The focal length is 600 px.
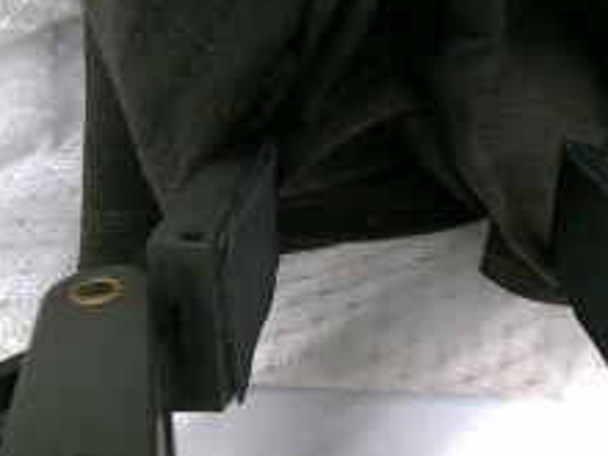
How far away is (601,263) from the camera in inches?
3.35

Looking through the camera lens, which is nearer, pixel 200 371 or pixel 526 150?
pixel 200 371

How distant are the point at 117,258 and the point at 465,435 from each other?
7.7cm

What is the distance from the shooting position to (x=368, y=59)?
0.320ft

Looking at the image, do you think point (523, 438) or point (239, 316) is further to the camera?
point (523, 438)

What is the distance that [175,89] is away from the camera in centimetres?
9.0

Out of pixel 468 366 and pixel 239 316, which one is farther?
pixel 468 366

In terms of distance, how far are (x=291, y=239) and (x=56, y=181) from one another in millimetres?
55

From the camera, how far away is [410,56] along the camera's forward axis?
0.096 m

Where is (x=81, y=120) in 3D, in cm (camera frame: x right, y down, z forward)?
(-4.9, -2.4, 13.9)

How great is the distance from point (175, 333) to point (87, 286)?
0.012m

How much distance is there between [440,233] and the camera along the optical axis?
0.409 ft

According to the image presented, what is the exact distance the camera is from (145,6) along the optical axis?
8.8 centimetres

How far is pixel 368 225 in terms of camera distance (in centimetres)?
11.7

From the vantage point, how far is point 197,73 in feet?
0.291

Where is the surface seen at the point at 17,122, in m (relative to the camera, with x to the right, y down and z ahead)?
(-0.061, -0.023, 0.136)
